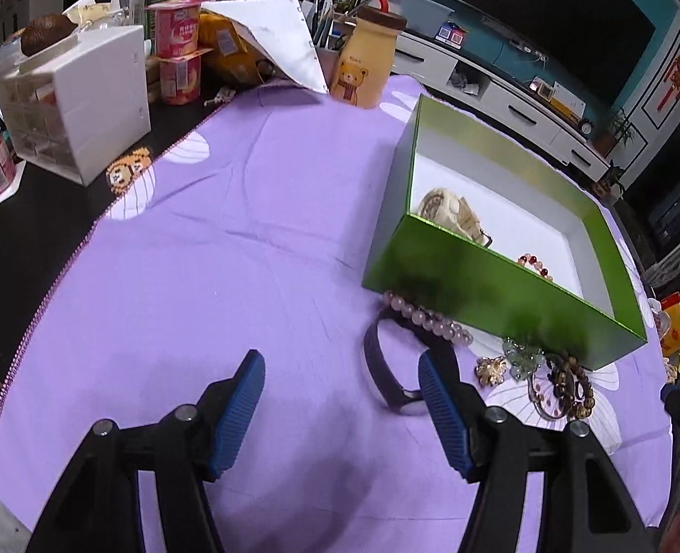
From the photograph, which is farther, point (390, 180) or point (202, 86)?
point (202, 86)

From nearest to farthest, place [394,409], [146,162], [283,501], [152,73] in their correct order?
[283,501] < [394,409] < [146,162] < [152,73]

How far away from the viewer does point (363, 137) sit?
31.3 centimetres

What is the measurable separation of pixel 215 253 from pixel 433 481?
20.0cm

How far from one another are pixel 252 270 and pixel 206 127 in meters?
0.179

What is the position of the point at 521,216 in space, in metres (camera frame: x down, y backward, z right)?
(-0.074, -0.321, 0.224)

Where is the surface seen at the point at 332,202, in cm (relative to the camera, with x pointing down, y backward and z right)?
(-6.0, -24.1, -0.6)

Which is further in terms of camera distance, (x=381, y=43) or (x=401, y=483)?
(x=381, y=43)

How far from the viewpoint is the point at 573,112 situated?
1.478 meters

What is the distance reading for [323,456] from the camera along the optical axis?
0.142 m

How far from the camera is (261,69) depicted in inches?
12.30

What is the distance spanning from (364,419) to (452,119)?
292 mm

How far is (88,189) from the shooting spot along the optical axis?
18.7cm

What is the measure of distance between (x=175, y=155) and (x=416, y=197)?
22.6 centimetres

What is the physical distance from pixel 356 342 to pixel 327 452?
6.9 centimetres

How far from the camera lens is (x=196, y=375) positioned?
0.146m

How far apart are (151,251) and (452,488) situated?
24.7 cm

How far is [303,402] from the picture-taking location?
0.509 ft

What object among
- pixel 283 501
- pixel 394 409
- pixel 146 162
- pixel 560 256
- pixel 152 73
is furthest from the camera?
pixel 560 256

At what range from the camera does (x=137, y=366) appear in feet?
0.450

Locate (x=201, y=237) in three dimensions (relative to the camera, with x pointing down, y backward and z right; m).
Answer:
(-0.027, -0.192, -0.095)

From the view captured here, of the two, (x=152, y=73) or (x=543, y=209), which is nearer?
(x=152, y=73)

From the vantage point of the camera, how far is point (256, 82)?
1.043ft
